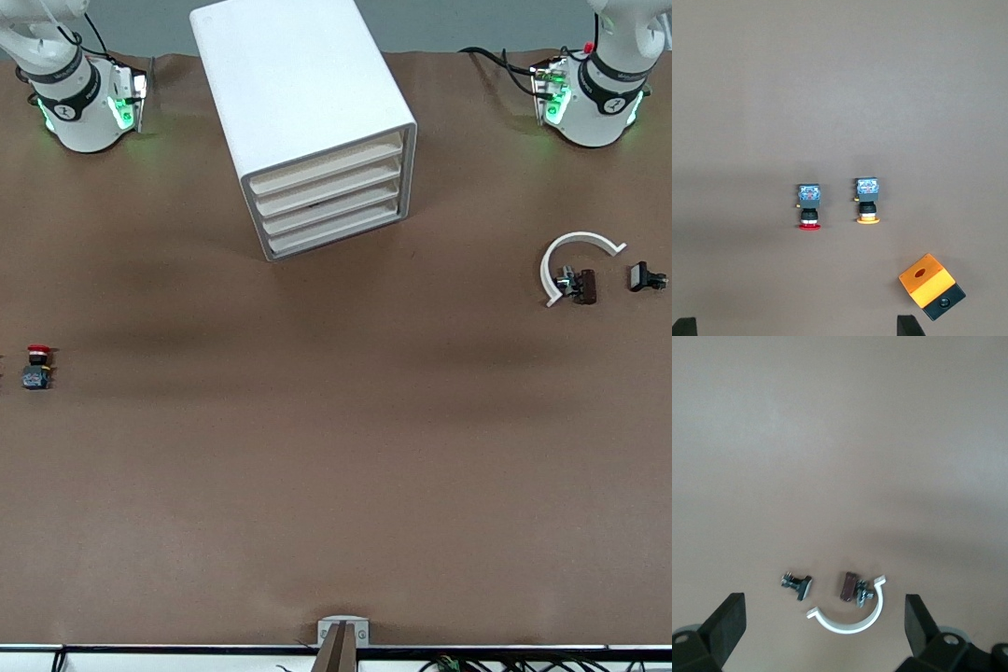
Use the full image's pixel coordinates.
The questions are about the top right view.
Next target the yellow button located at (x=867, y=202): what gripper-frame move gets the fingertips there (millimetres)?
Right: 96 mm, up: 6 mm, forward: 412 mm
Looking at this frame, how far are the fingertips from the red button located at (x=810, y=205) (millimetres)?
Roughly 403 mm
